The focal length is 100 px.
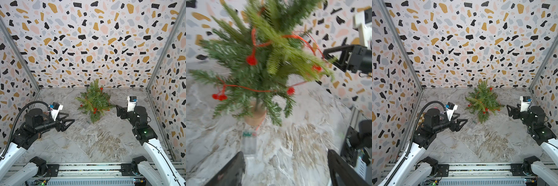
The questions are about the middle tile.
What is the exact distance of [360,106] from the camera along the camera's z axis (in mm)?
663

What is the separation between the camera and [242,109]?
26.5cm

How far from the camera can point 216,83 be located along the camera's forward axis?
9.13 inches

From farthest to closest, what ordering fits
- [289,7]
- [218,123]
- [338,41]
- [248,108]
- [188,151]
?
[338,41], [218,123], [188,151], [248,108], [289,7]

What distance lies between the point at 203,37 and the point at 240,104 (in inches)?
17.08

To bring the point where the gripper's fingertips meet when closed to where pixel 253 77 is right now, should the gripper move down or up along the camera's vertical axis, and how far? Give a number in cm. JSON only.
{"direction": "up", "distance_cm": 8.4}

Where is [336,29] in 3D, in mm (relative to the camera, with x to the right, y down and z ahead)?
(358, -364, 632)

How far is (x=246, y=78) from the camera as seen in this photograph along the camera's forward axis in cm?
22.7

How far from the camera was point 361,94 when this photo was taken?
63.6cm

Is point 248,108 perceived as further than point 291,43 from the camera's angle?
Yes

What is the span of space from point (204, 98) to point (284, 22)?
0.39 m

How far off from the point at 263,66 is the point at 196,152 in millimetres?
294

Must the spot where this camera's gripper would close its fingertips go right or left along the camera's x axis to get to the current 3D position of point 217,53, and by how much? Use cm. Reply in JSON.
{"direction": "left", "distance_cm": 12.1}

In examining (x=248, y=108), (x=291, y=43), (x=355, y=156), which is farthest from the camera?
(x=355, y=156)

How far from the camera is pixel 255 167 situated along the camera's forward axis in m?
0.32

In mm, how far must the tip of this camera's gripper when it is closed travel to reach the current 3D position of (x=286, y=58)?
116

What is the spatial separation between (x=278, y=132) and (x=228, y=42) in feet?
1.05

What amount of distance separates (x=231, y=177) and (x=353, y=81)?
782 millimetres

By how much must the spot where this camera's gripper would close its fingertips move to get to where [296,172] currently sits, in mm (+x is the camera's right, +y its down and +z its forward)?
(52, 194, 245)

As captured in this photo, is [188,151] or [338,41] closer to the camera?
[188,151]

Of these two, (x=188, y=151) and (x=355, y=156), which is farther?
(x=355, y=156)

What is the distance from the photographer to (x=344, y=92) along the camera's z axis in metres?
0.70

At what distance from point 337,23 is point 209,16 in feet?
2.18

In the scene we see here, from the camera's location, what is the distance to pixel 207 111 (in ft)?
1.27

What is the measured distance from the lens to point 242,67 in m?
0.22

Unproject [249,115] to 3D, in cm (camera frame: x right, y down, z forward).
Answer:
(-7.4, 5.3, 26.8)

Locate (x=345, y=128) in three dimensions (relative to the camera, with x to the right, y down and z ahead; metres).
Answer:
(0.366, 0.182, 0.539)
